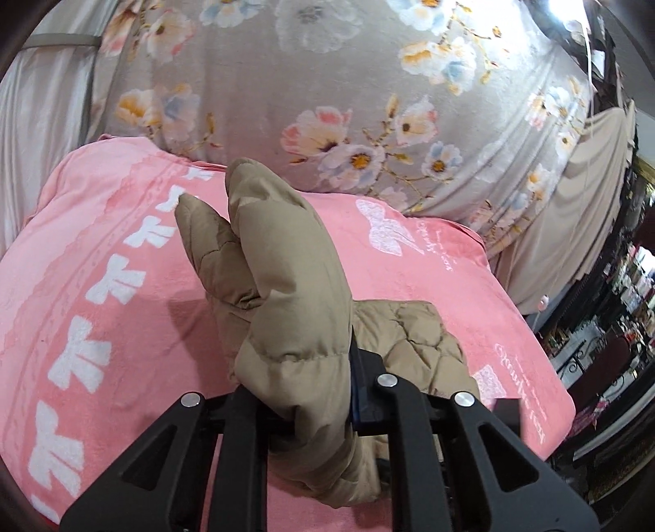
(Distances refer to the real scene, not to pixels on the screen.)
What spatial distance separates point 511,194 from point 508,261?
31.7cm

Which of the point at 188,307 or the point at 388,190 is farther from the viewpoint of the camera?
the point at 388,190

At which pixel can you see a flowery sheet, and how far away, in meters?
[328,82], 0.538 meters

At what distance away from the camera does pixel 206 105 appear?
546 mm

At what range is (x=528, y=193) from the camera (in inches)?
30.28

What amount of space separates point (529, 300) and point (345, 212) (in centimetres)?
108.2

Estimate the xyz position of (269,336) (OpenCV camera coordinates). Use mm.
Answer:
(-18, 22, 74)

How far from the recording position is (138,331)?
268mm

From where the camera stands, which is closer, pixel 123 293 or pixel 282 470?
pixel 282 470

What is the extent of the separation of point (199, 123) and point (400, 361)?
0.777m

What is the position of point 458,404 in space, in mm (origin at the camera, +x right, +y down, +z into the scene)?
(40, 42, 60)

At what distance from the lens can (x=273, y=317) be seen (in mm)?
76

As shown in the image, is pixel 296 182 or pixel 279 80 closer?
pixel 279 80

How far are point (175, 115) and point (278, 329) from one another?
794 millimetres

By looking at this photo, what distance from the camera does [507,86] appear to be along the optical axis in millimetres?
561

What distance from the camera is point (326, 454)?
71mm

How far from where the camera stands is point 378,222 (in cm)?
81.9

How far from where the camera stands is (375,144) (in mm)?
722
